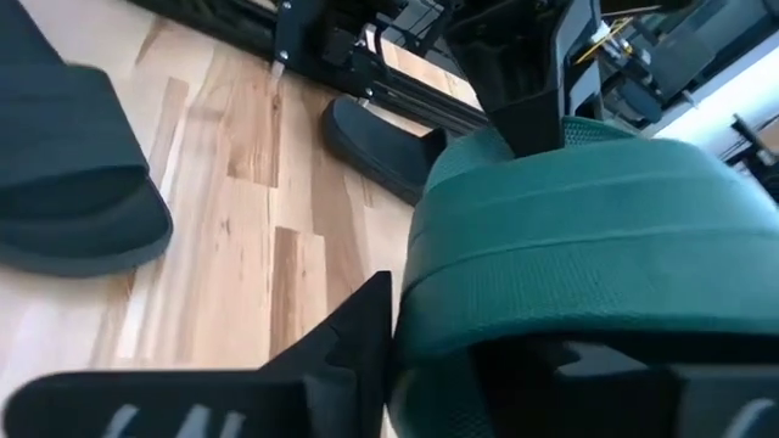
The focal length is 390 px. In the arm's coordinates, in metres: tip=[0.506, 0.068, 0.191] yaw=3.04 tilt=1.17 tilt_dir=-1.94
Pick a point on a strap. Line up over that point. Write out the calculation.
Strap: pixel (584, 245)
Where the gripper would land: (435, 286)
Offset right in the picture ≈ 0.005 m
Offset up in the picture ≈ -0.012 m (measured in the arm's xy plane; from this camera angle, the point appears above the landing spot)
Picture right, in the arm's axes = (cos(yaw), sin(yaw)) = (cos(3.04), sin(3.04)) = (-0.995, 0.101)
Picture up, in the arm's axes = (-sin(yaw), cos(yaw)) = (-0.101, -0.995)
Move = offset right * picture right + offset up * picture up = 0.005 * (-0.995, 0.101) + (-0.012) * (-0.101, -0.995) = (-0.004, 0.012) m
Goal = tip + move = (0.506, 0.068) + (-0.004, 0.012) = (0.502, 0.080) m
Distance to move = sqrt((-0.004)^2 + 0.012^2) = 0.013 m
Lined up before moving (within 0.02 m)? 0.013 < 0.02, so yes
